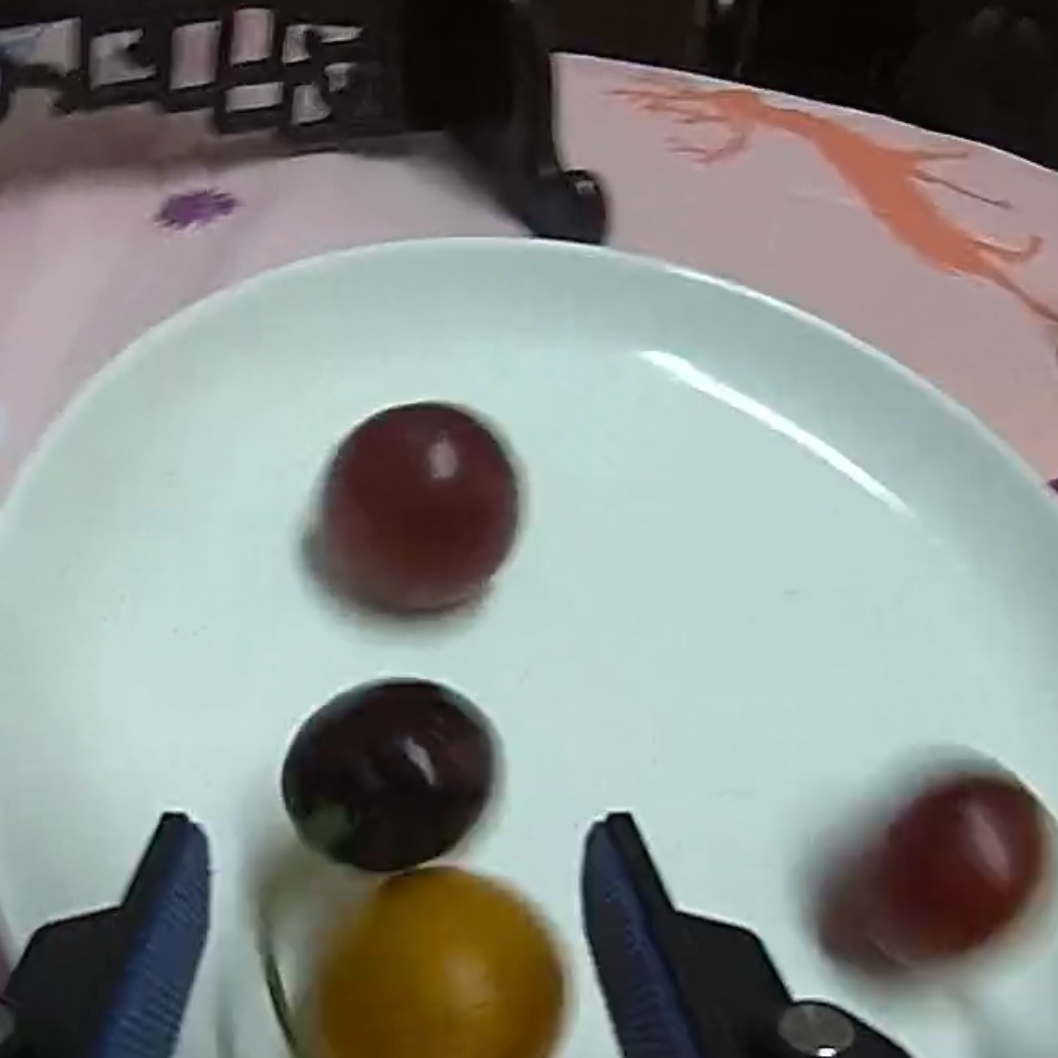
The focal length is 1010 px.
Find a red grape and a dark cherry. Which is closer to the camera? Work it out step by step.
Red grape: at (422, 507), depth ≈ 18.4 cm
Dark cherry: at (389, 773), depth ≈ 13.6 cm
Comparison: 13.6 < 18.4
Closer to the camera: dark cherry
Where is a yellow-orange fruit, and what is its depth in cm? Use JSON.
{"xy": [438, 994], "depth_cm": 12.1}
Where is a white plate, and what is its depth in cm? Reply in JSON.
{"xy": [802, 458], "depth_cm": 24.9}
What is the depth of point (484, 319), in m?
0.249
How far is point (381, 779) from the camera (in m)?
0.136
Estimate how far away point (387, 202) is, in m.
0.320
